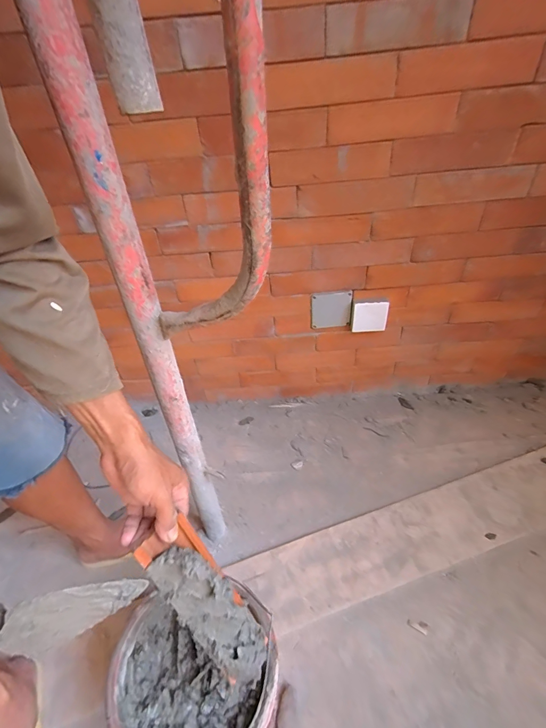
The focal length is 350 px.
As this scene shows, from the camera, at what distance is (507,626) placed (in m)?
0.644

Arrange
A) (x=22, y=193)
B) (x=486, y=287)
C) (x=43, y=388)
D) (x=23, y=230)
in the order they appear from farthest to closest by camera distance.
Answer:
(x=486, y=287) → (x=43, y=388) → (x=23, y=230) → (x=22, y=193)

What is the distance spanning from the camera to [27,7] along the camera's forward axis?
26.7 centimetres

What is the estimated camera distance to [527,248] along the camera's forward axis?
806 millimetres

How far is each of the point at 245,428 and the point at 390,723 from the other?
2.179 ft

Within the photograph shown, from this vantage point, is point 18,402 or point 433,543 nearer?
point 18,402

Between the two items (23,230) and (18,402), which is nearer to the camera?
(23,230)

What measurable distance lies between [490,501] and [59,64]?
1.025 meters

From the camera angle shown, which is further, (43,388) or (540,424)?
(540,424)

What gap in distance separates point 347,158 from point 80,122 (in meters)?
0.530

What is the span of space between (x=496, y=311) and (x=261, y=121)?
88.7 cm

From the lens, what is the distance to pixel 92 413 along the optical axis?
357 millimetres

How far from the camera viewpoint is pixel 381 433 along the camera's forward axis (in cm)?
98.2

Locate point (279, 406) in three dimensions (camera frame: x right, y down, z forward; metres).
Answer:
(0.020, 0.132, 1.075)

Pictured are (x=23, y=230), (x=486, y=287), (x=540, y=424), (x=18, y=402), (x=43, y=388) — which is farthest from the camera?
(x=540, y=424)

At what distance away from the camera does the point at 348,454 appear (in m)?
0.937

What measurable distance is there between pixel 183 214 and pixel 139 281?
390 millimetres

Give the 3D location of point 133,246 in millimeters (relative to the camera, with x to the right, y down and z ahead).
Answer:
(-156, -132, 390)

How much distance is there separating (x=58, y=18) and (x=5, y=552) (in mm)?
991

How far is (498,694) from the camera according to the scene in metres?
0.583

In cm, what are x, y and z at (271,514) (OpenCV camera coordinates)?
(-0.3, 35.6, 82.4)

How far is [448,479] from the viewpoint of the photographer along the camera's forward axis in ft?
2.840

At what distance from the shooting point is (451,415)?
101.1 centimetres
